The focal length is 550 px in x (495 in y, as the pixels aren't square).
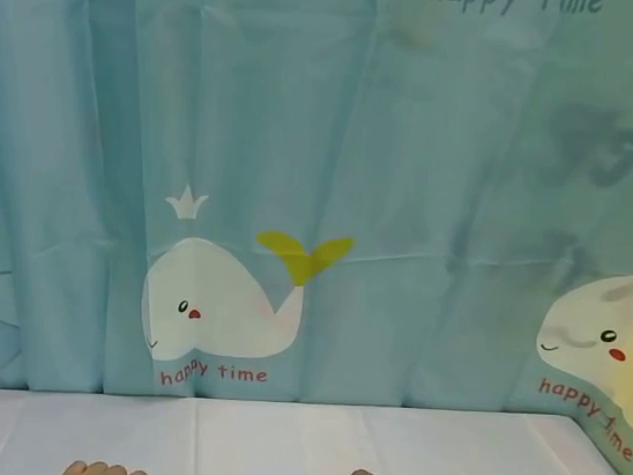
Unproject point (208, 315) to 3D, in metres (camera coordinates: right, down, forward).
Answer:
(-0.150, 0.120, 0.743)

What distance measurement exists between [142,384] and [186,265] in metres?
0.224

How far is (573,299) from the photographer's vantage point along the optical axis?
812mm

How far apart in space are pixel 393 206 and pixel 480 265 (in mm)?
166

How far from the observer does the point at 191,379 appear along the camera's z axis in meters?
0.782

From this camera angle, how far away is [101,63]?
559 mm

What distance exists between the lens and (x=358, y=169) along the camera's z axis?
0.640 metres

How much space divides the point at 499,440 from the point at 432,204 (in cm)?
40.4

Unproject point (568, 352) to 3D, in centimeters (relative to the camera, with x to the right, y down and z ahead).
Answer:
(35.0, 18.5, 84.4)

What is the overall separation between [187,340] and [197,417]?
0.423 feet

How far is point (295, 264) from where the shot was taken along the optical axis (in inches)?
27.23

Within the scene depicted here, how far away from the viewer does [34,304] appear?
662 mm

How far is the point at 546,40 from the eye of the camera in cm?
61.9

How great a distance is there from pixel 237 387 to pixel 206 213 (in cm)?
31.9

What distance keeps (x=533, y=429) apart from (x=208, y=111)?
0.681 meters

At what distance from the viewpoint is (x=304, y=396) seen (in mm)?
825

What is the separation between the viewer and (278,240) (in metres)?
0.678

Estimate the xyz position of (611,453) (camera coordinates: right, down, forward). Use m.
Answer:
(0.397, 0.331, 0.812)
